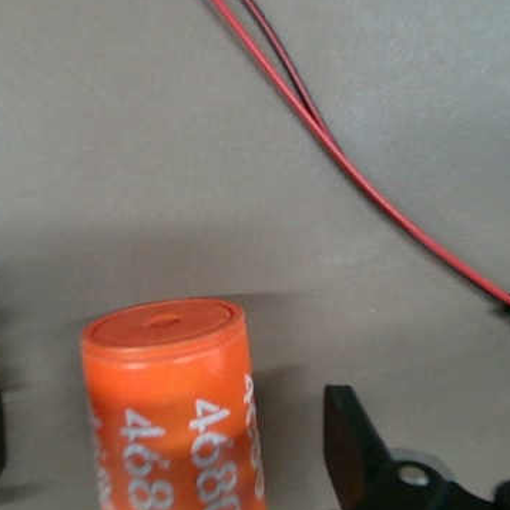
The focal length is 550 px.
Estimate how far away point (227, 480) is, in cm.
13.2
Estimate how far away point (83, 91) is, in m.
0.174
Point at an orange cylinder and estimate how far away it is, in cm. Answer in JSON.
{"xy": [165, 365], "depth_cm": 12.8}
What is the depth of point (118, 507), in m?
0.133
